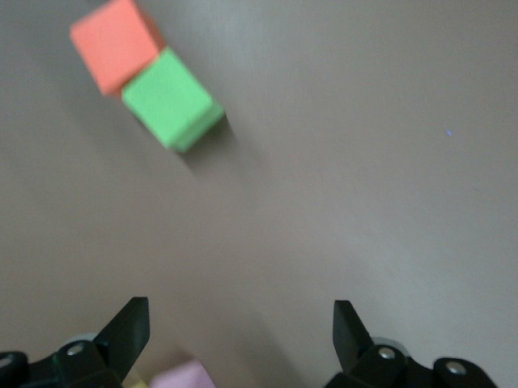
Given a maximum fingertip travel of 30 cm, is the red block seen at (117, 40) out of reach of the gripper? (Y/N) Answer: N
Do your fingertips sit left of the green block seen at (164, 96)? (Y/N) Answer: N
